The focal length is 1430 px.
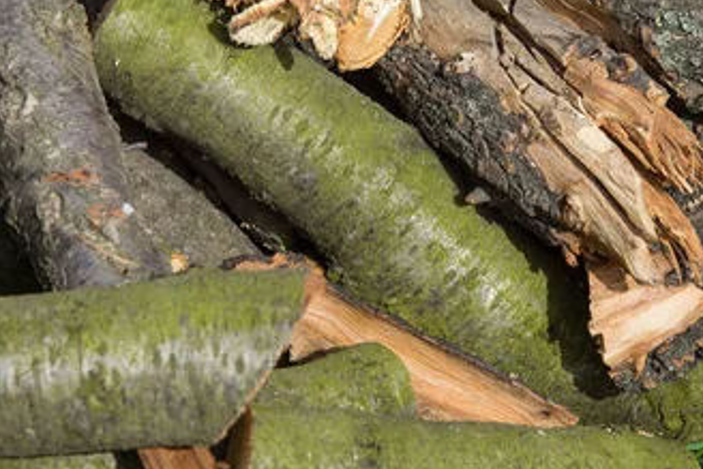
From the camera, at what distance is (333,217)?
3469mm

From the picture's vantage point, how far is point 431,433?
309cm

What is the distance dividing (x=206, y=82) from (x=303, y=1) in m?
0.36

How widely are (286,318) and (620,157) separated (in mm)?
1065

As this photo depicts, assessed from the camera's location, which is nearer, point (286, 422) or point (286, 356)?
point (286, 422)

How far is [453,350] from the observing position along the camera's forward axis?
3485 mm

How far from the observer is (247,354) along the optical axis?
2673mm

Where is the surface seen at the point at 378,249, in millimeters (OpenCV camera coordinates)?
(66, 36, 3484)

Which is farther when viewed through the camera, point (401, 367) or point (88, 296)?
point (401, 367)

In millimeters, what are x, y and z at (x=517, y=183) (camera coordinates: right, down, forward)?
(397, -123, 3396)

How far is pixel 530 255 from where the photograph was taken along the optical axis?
359cm

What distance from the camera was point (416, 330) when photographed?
3.48 m

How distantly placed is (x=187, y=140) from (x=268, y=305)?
92 cm

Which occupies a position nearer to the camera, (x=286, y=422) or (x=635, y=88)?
(x=286, y=422)

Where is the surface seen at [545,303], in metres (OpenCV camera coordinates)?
(0.49, 0.17, 3.57)

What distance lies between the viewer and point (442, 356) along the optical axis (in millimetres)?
3490

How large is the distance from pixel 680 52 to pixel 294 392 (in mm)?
1320

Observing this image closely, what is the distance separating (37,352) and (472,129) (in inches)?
49.4

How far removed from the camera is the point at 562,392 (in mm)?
3621

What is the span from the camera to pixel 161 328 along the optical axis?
2.68 metres

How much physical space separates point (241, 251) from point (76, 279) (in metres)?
0.69
